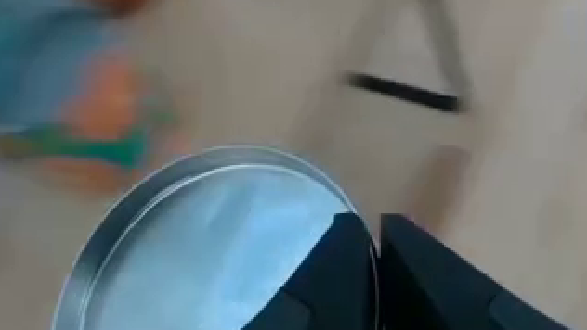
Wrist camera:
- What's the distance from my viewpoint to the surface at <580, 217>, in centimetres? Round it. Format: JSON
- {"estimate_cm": 34}
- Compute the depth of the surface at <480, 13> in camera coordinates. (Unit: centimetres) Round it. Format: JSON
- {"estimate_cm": 43}
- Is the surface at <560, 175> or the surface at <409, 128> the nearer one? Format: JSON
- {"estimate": "surface at <560, 175>"}
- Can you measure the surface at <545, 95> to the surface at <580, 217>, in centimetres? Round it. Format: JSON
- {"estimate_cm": 9}
